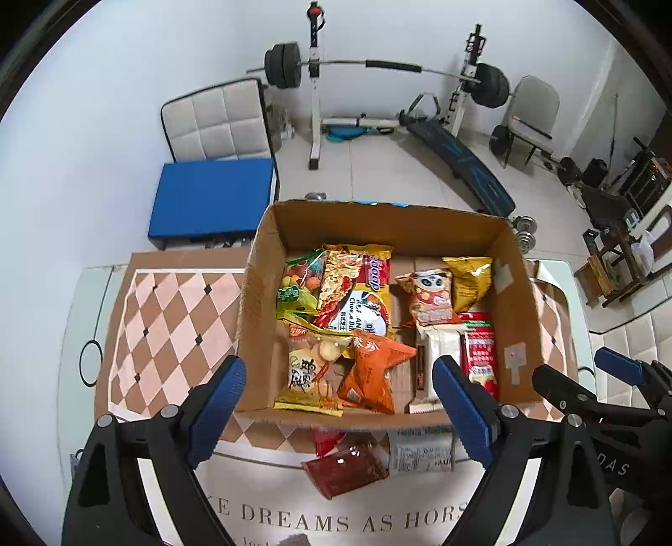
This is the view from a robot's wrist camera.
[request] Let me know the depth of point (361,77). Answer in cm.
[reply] Looks like 136.6 centimeters.
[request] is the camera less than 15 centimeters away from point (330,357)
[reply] No
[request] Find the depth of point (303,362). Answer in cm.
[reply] It's about 28.1 centimeters away.
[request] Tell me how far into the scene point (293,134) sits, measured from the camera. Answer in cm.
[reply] About 179.8 centimeters.
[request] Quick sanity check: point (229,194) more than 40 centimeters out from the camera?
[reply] Yes
